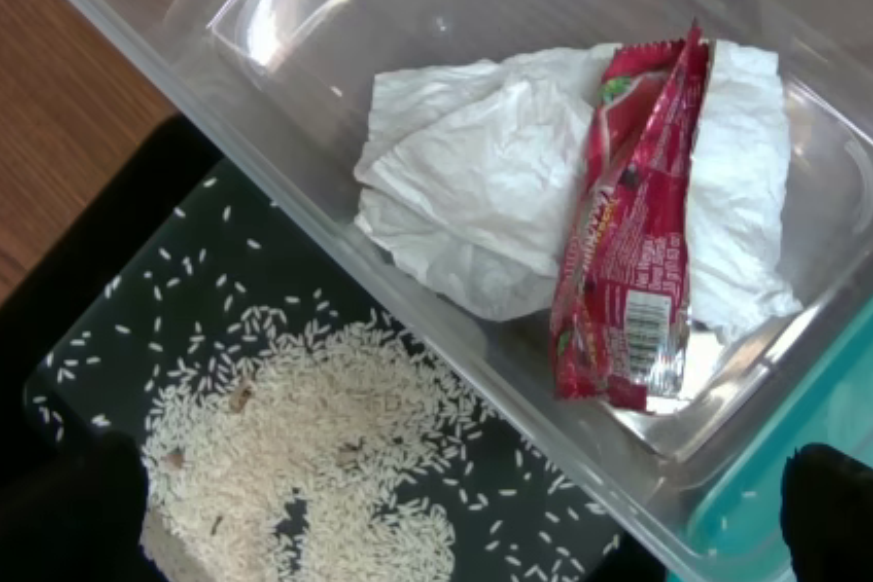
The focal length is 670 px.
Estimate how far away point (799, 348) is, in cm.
27.4
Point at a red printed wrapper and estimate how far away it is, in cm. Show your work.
Position in the image: (622, 284)
Edge pixels: (612, 403), (642, 47)
Span in the image = √((642 - 612)² + (403 - 47)²) = 357 px
Actual span ≈ 12.9 cm
Depth = focal length · actual span / span in the image = 670 · 12.9 / 357 = 24.2 cm
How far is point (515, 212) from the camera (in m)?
0.239
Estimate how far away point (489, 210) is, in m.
0.237
